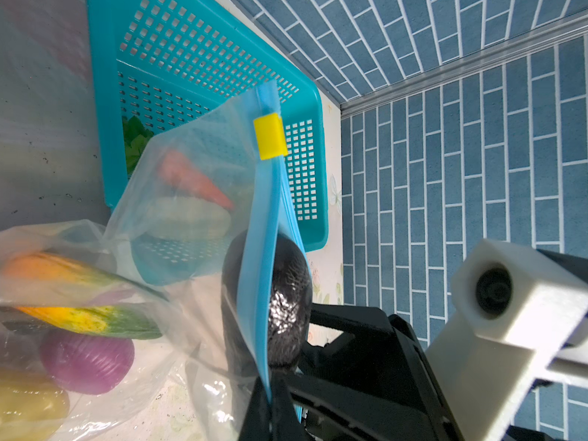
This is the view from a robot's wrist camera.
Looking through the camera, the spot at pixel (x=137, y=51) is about 11 in away.
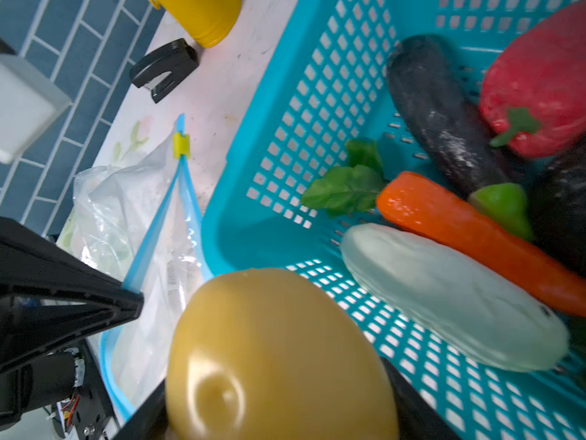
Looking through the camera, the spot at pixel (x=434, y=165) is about 8 in away.
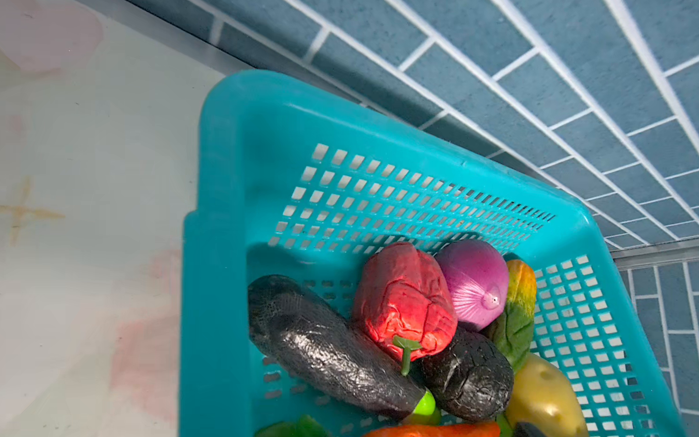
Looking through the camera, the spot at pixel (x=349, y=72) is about 11 in away.
